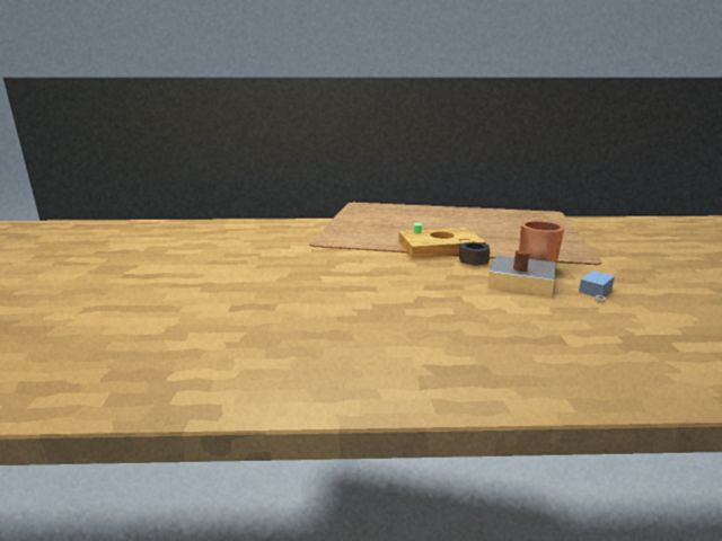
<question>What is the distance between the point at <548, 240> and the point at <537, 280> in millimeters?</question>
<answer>77 mm</answer>
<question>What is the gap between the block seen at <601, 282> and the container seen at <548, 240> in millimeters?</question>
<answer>48 mm</answer>
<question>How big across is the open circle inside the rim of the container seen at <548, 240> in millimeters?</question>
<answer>44 mm</answer>
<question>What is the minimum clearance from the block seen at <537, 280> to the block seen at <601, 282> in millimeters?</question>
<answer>28 mm</answer>
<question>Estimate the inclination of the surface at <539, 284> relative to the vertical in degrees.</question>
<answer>1 degree</answer>
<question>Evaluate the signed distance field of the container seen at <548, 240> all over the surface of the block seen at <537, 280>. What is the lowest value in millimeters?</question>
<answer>9 mm</answer>
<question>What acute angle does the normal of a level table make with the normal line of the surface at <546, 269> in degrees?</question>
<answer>0 degrees</answer>
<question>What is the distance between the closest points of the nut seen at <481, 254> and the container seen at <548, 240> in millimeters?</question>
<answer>38 mm</answer>
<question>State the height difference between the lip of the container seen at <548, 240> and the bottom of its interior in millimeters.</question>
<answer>48 mm</answer>
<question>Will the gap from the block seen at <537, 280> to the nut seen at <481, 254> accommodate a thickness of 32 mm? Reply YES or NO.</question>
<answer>NO</answer>
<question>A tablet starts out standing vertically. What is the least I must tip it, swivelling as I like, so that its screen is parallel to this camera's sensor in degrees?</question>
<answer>21 degrees</answer>
